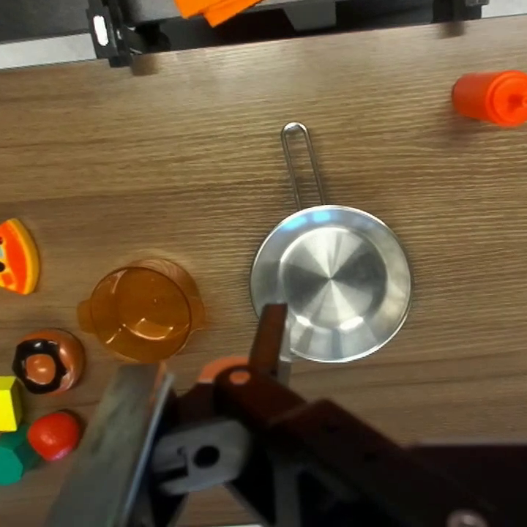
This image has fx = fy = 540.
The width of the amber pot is nine centimetres.
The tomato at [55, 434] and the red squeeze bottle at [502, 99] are forty-six centimetres apart.
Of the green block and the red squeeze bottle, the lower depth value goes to the red squeeze bottle.
